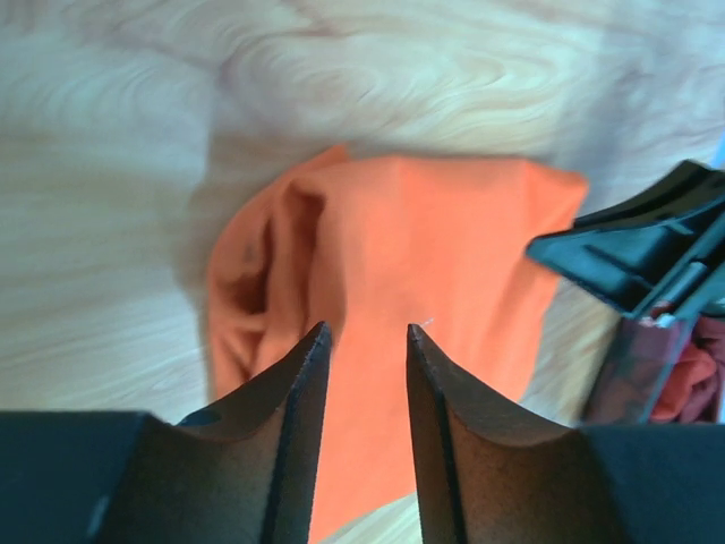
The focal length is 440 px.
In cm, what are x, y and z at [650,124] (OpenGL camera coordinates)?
(25.1, 13.5, -39.0)

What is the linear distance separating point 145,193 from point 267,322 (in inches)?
2.34

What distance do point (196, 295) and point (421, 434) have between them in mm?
100

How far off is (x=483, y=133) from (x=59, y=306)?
0.20 m

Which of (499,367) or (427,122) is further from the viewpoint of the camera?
(499,367)

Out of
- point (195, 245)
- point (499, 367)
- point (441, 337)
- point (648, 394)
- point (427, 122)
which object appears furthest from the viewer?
point (648, 394)

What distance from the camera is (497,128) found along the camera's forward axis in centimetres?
24.2

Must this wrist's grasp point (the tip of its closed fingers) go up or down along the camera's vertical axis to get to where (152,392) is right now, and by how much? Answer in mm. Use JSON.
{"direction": "down", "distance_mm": 23}

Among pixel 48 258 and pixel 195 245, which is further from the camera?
pixel 195 245

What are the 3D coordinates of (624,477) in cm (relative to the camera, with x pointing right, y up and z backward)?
(1.8, -1.4, -3.1)

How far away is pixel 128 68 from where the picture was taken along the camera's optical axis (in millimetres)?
119

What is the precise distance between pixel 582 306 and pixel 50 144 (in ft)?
1.53

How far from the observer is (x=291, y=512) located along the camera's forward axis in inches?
3.01

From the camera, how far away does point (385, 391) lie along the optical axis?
0.682 ft

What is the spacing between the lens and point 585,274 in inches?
11.21

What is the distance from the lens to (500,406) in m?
0.08

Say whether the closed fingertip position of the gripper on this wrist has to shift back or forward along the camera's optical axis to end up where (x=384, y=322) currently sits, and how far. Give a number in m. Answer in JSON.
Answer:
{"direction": "forward", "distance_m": 0.042}

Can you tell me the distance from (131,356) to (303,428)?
9.5 centimetres

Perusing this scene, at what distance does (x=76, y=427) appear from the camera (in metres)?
0.03

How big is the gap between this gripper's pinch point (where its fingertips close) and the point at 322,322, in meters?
0.02

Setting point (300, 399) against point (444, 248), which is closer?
point (300, 399)

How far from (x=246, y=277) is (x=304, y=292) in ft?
0.07

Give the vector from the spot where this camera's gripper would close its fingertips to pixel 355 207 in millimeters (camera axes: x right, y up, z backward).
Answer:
(-4, 45, -12)

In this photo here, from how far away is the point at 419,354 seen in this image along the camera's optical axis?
0.12 metres

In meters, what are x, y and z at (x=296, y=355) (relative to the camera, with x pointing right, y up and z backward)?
(-0.019, -0.021, -0.113)

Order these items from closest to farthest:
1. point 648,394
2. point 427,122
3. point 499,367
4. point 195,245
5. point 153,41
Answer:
1. point 153,41
2. point 195,245
3. point 427,122
4. point 499,367
5. point 648,394

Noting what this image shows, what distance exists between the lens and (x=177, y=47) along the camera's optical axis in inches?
4.92
